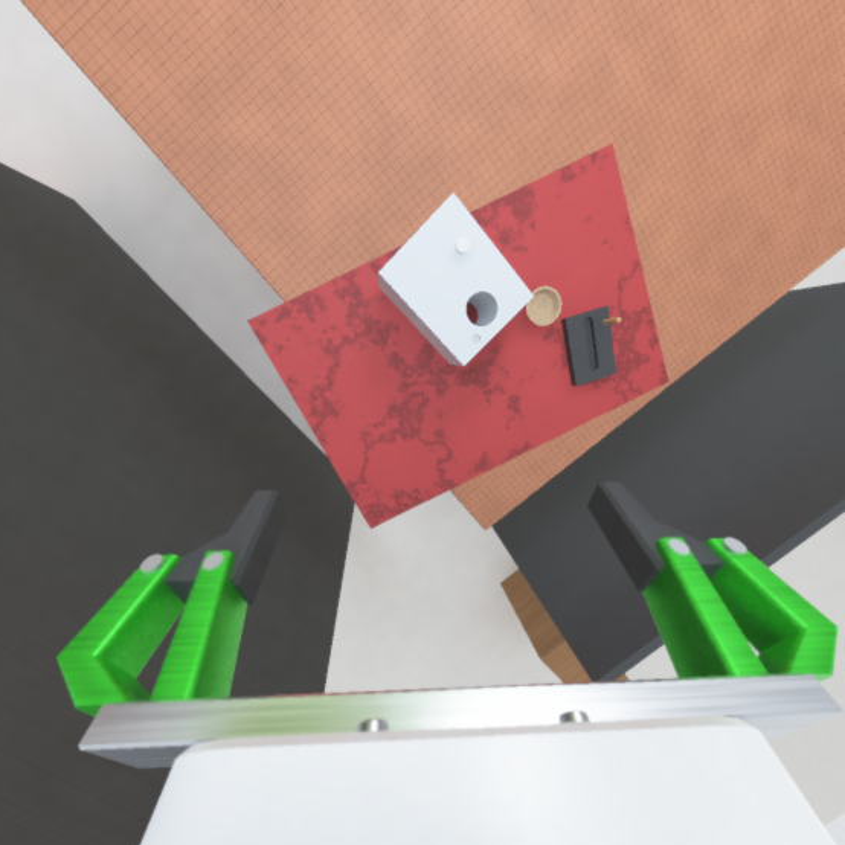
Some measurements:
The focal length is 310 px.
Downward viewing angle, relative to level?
75°
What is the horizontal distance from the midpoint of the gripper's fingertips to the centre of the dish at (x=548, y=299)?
23 centimeters
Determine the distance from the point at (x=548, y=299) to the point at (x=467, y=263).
15 centimeters
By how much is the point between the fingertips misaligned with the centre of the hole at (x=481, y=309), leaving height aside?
14 centimeters
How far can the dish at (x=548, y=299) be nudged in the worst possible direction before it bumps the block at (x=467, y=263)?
2 centimeters
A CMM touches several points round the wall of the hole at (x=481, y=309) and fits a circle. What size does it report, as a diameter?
4 centimeters
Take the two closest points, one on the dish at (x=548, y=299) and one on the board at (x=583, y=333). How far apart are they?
1 centimeter
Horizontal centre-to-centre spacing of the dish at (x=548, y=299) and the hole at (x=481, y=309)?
11 centimeters
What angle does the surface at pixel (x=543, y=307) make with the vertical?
89°
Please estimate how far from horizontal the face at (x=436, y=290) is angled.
0°
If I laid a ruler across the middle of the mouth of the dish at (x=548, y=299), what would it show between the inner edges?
4 centimeters
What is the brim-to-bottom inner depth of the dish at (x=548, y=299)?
1 centimeter
